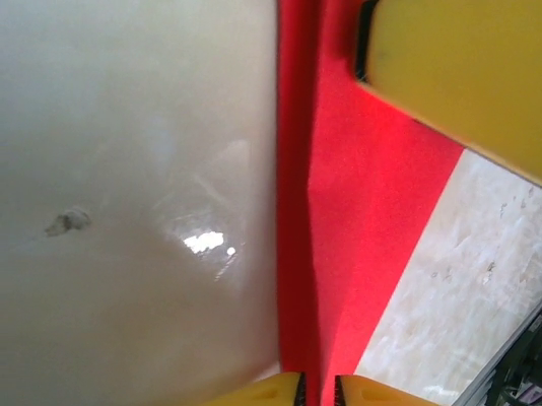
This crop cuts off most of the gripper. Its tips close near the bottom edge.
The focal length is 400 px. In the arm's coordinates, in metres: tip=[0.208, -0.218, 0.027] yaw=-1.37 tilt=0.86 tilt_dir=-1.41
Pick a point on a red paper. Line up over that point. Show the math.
Red paper: at (363, 173)
Spot straight below the gripper: (286, 368)
Gap right in the picture ≈ 0.026 m
Gap up in the picture ≈ 0.046 m
Picture right, in the arm's axes = (cos(yaw), sin(yaw)) = (cos(-1.37), sin(-1.37)) = (0.199, -0.980)
Picture up, in the arm's axes = (-sin(yaw), cos(yaw)) = (0.980, 0.199)
Move = gap right · picture right + gap up · picture up = 0.026 · (0.199, -0.980) + 0.046 · (0.980, 0.199) = (0.050, -0.016) m
Target = tip + move = (0.208, -0.218) + (0.050, -0.016) = (0.258, -0.234) m
Length of the move = √(0.050² + (-0.016)²) = 0.052 m
Lined up already (within 0.02 m)? 0.052 ≥ 0.02, so no
